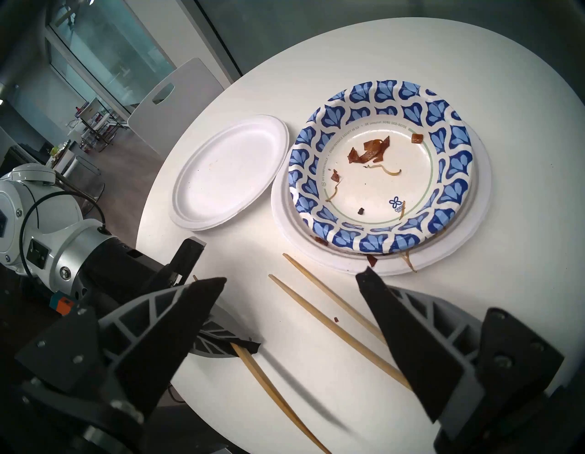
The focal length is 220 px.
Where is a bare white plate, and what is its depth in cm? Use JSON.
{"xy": [228, 173], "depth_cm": 40.0}
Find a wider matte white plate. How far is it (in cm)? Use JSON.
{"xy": [443, 253], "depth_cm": 18.0}
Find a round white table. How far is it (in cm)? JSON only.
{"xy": [316, 57], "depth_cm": 50.9}
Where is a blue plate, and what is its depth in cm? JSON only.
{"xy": [377, 168], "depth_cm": 24.7}
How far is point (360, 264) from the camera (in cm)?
20.6
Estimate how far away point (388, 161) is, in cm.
24.2
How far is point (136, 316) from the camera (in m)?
0.068
